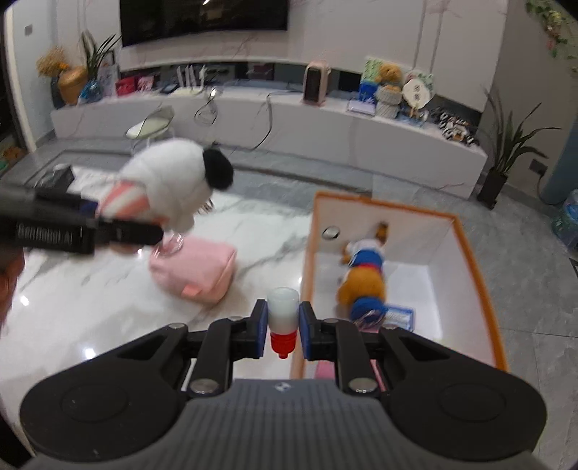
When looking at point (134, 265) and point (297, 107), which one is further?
point (297, 107)

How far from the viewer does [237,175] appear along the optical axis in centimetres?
133.0

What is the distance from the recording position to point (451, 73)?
1.086 m

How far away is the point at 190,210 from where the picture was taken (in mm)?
204

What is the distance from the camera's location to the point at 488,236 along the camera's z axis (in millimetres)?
1118

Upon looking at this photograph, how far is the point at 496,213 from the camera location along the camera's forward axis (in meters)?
1.280

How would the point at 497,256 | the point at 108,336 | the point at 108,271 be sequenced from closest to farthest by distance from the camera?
the point at 108,336 < the point at 108,271 < the point at 497,256

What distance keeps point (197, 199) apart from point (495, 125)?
1.812m

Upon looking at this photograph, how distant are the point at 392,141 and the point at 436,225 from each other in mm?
1097

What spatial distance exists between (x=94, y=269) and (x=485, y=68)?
6.186 feet

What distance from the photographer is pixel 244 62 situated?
1423 millimetres

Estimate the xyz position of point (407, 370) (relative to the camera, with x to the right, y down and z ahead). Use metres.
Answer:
(0.033, 0.034, 0.062)

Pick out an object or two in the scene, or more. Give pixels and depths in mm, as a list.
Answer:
- container (413,286): 388 mm
- small bottle (283,318): 141 mm

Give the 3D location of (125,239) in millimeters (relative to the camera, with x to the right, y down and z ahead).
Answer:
(-107, -3, 161)

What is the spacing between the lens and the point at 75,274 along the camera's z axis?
1.199 feet

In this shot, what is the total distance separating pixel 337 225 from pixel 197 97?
4.633ft

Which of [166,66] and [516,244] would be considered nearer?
[516,244]

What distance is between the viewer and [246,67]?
1.452m
